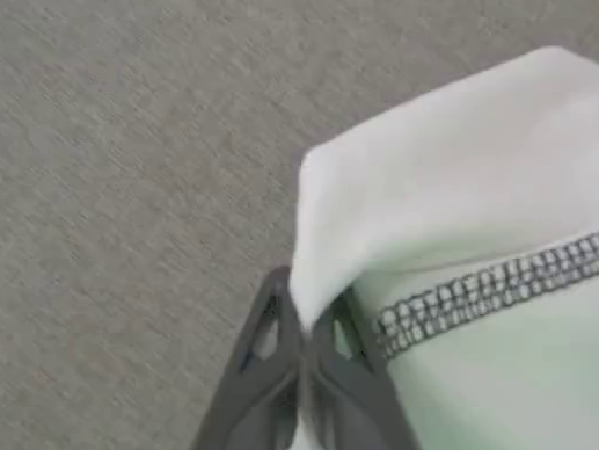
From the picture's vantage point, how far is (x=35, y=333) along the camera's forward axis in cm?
17.0

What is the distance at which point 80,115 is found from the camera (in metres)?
0.178

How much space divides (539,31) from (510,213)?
78 mm

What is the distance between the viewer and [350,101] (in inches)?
6.83

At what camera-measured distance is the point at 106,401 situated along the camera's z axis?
165mm

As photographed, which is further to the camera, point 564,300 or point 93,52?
point 93,52

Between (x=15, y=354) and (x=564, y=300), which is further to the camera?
(x=15, y=354)

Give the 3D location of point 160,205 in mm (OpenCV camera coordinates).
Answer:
(-42, -6, 171)

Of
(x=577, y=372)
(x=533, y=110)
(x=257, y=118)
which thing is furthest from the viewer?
(x=257, y=118)

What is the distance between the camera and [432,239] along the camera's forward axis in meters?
0.124

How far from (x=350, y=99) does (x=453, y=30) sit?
0.040 meters

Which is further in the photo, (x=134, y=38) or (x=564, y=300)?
(x=134, y=38)

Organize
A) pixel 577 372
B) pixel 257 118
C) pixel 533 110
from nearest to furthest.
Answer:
pixel 577 372 < pixel 533 110 < pixel 257 118

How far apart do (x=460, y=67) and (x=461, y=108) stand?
3.5 cm

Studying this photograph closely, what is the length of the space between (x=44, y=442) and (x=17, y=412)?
1.2cm

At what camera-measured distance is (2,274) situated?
0.173 m

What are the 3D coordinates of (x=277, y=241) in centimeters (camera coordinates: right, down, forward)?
(-0.7, 0.5, 16.7)

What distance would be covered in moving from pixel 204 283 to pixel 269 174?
0.122 ft

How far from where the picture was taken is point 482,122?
14.6cm

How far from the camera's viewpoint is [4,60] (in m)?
0.183

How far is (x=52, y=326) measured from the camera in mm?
169

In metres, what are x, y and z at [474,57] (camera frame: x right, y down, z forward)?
(0.054, -0.052, 0.175)

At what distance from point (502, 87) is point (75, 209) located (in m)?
0.129
